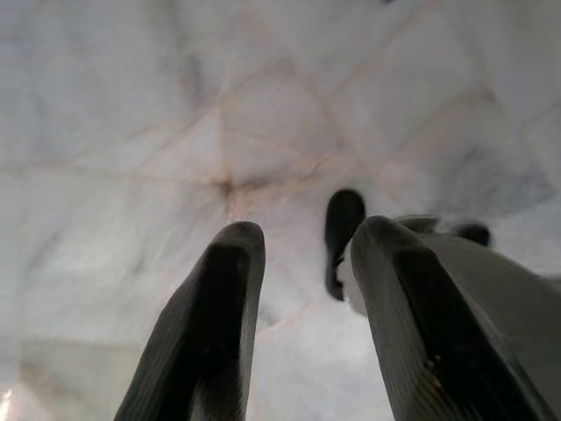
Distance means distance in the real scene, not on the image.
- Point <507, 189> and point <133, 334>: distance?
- 73.9 centimetres
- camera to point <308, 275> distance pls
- 65.4 centimetres
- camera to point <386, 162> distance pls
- 64.5 centimetres
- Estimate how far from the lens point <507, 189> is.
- 64.9 centimetres
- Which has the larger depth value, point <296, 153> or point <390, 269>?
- Point <296, 153>
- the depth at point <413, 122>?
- 64.0 centimetres
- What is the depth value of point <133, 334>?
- 66.7 centimetres
